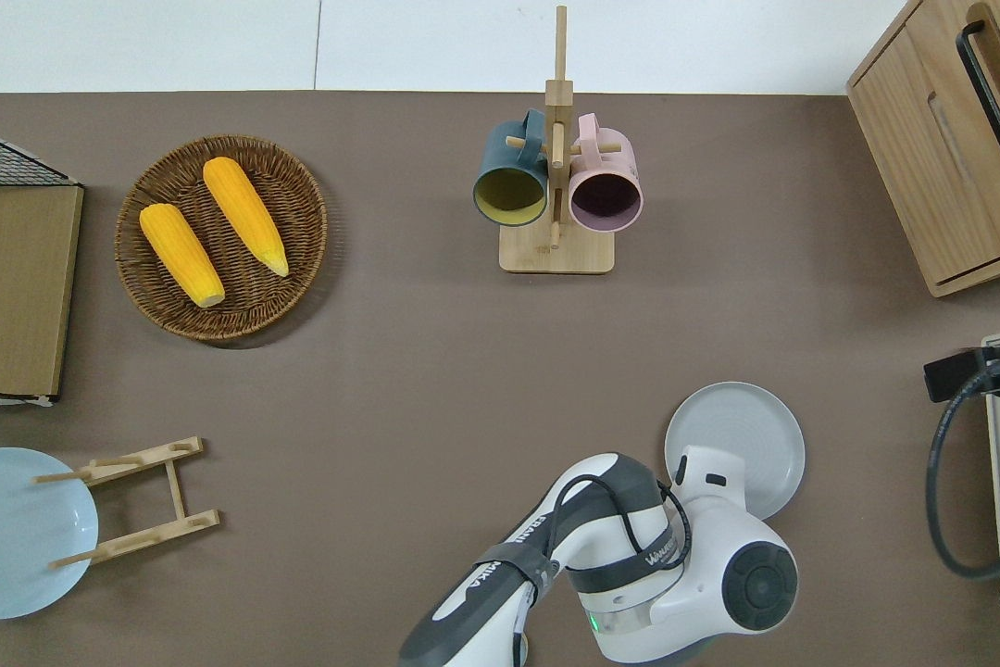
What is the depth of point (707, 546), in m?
0.534
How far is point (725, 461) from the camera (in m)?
0.660
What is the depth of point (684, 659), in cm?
53.9
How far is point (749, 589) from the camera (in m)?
0.499
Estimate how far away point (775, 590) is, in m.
0.506
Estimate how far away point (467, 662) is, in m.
0.408
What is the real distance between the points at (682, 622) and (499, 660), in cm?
16.4
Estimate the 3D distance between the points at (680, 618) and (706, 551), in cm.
5.6
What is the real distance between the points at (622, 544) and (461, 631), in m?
0.153
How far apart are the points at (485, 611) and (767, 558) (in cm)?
22.4
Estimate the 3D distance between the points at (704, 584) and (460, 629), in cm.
19.8
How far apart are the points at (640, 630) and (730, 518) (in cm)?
12.0
